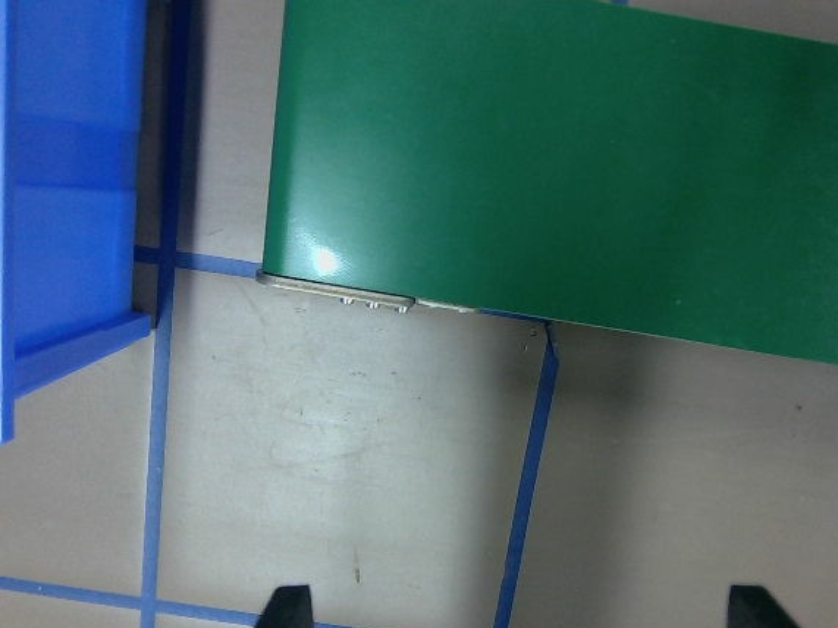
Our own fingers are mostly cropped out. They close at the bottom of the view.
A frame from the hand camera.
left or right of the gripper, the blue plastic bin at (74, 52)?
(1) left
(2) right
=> (1) left
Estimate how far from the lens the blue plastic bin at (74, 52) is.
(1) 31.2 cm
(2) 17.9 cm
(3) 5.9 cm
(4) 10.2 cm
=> (1) 31.2 cm
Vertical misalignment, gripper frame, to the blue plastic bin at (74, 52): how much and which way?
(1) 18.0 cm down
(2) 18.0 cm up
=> (2) 18.0 cm up
